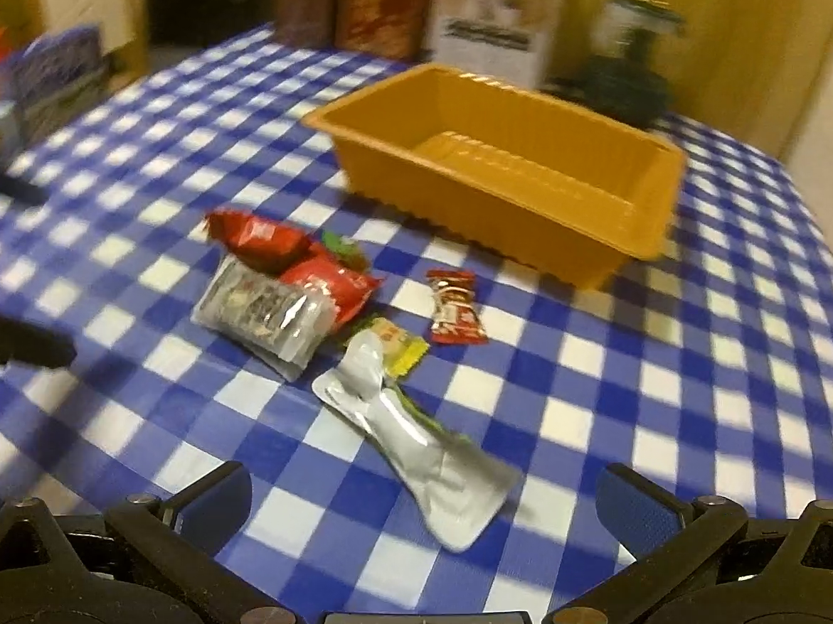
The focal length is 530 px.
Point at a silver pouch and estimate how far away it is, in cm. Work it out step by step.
Location: (425, 453)
Edges: (337, 365), (491, 521)
Size in the image = √((491 − 337)² + (521 − 365)²) = 219 px
Real size ≈ 10.6 cm
Depth = focal length × real size / size in the image = 530 × 10.6 / 219 = 25.7 cm
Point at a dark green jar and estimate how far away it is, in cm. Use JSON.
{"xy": [632, 55], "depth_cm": 53.8}
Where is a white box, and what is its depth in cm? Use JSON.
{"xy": [500, 12], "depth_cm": 53.5}
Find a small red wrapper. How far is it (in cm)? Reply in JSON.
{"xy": [454, 307], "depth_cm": 31.5}
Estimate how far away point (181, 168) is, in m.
0.415
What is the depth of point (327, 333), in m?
0.286
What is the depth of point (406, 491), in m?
0.241
